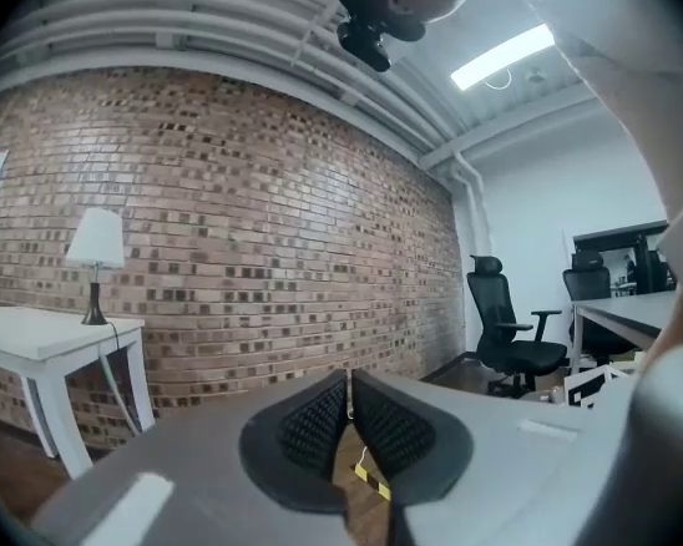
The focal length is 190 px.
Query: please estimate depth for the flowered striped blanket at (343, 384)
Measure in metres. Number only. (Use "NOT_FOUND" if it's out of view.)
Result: NOT_FOUND
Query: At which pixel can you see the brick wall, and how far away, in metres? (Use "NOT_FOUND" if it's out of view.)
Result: (200, 208), 0.77 m
